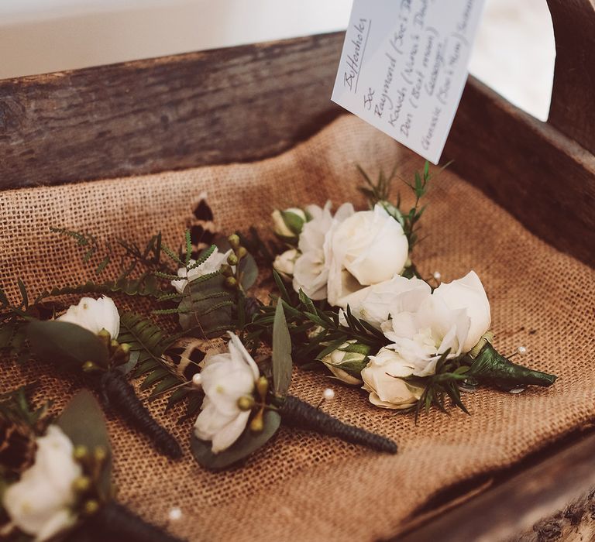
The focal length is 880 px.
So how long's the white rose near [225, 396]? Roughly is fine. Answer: About 4 centimetres, I think.
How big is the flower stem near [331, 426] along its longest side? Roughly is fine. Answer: 5 centimetres or so.
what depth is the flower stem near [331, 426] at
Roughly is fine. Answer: 32 centimetres, roughly.
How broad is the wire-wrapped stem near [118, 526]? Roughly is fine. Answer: 1 centimetre, roughly.
